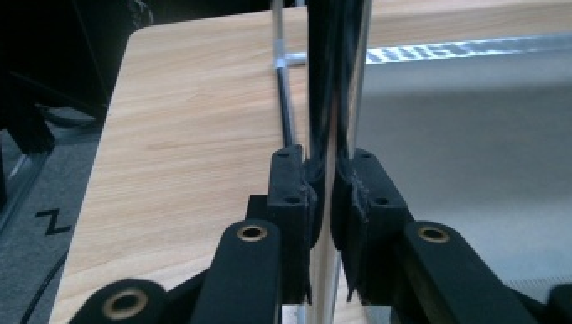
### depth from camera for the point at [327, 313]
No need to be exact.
12 centimetres

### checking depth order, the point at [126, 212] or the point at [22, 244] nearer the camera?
the point at [126, 212]

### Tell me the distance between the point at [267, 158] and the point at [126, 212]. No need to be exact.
9 centimetres

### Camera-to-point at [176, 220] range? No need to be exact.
21 centimetres

